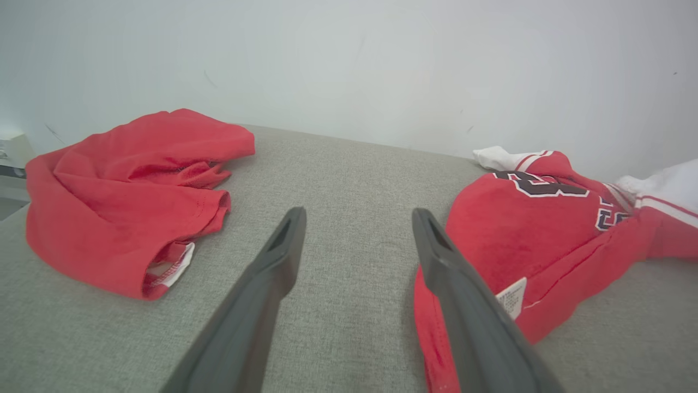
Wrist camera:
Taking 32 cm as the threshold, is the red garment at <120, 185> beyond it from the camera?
No
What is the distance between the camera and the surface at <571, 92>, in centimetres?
About 53 cm from the camera.
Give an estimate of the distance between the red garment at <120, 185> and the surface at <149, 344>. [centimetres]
It comes to 13 cm.
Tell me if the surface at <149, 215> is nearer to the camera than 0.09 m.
No
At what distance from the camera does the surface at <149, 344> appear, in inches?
It's 6 in away.
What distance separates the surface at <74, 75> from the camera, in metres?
About 0.56 m.
